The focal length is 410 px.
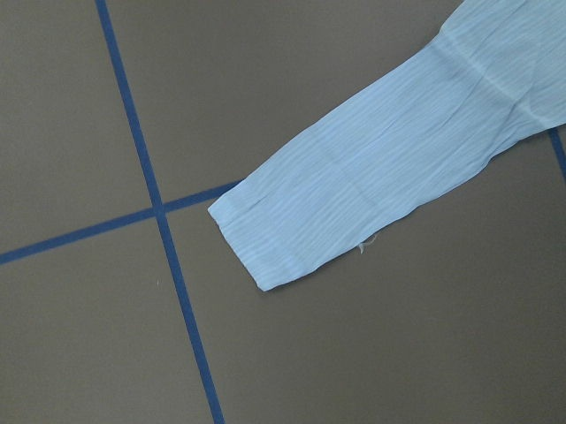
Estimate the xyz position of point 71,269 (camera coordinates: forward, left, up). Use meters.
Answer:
(0.408, 0.211, -0.055)

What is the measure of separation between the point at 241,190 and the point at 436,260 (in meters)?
0.20

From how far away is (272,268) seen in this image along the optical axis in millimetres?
404

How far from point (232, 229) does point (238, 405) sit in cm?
17.4

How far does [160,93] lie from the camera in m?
0.41

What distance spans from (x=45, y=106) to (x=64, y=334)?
9.06 inches

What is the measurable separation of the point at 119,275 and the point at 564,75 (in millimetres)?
490

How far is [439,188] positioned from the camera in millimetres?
410

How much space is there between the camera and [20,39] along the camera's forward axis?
1.374 feet

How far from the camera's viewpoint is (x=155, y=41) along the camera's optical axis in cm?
41.8

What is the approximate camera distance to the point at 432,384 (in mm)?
401

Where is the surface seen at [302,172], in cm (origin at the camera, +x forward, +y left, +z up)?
(41.0, -1.9, 4.2)

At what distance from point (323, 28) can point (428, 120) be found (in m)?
0.14

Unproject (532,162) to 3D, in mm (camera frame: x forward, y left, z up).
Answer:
(411, -250, 52)

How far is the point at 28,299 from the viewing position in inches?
16.07

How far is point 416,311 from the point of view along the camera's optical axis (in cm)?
40.5

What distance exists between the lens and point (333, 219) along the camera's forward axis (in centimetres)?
40.7

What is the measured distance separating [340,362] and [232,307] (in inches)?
4.71
